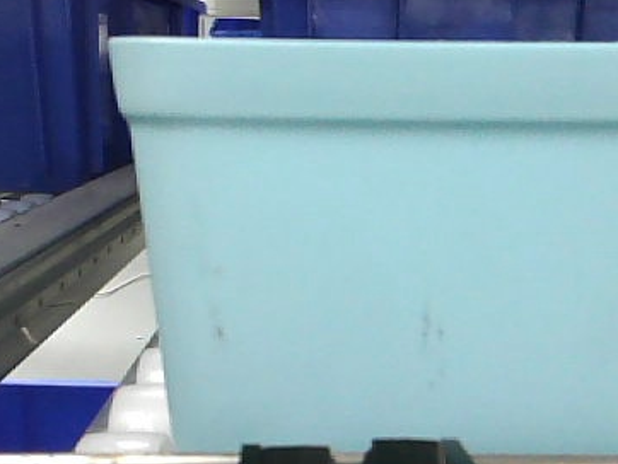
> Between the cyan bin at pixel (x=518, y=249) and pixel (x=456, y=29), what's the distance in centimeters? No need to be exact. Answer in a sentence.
The cyan bin at pixel (x=518, y=249) and pixel (x=456, y=29) are 45 cm apart.
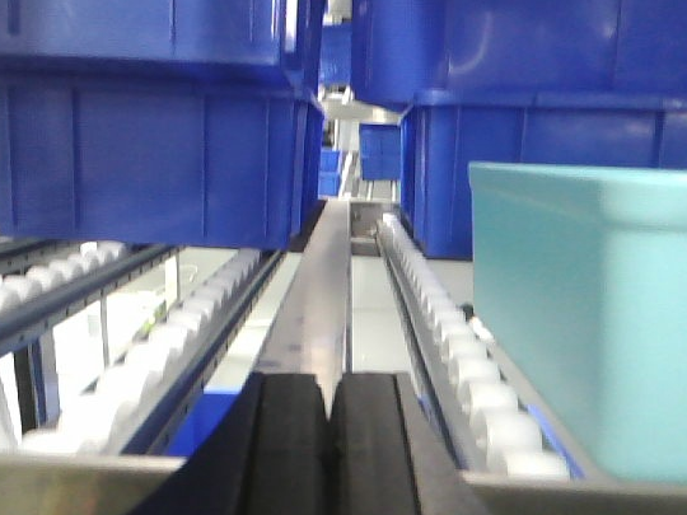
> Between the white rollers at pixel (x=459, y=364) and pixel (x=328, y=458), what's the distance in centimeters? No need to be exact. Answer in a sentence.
The white rollers at pixel (x=459, y=364) and pixel (x=328, y=458) are 27 cm apart.
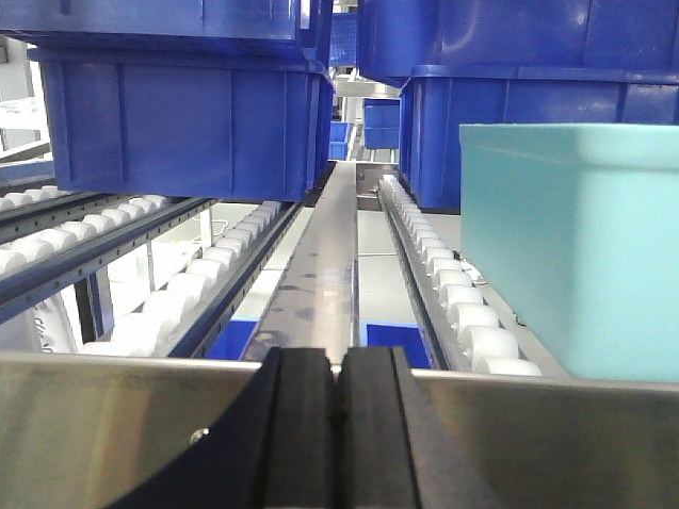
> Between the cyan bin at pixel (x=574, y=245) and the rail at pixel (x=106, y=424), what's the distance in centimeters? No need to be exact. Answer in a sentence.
The cyan bin at pixel (x=574, y=245) and the rail at pixel (x=106, y=424) are 20 cm apart.
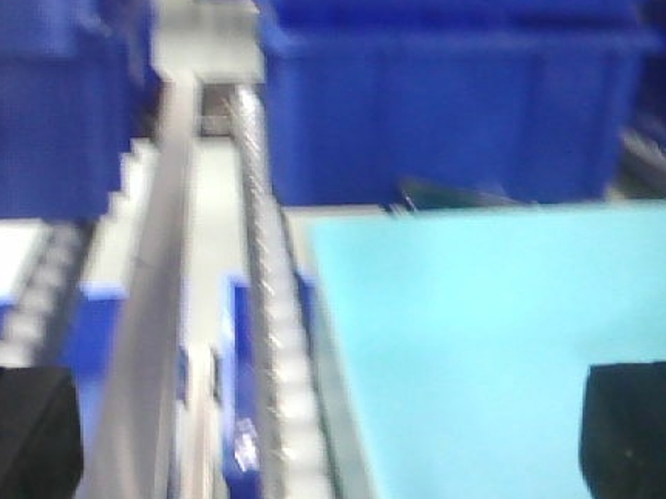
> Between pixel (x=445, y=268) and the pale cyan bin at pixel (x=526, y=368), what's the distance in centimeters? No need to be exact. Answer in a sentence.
Pixel (x=445, y=268) and the pale cyan bin at pixel (x=526, y=368) are 8 cm apart.
